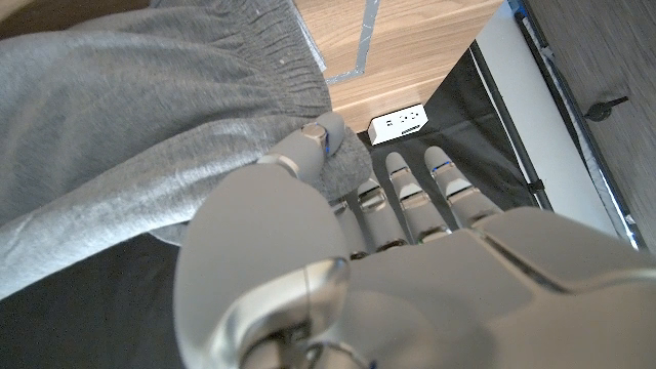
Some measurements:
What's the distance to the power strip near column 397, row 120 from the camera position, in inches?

I'd estimate 22.8 in.

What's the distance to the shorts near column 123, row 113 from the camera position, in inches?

I'd estimate 5.2 in.

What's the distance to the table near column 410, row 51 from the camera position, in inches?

I'd estimate 15.0 in.

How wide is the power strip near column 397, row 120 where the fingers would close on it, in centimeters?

I'd put it at 6.5 cm.

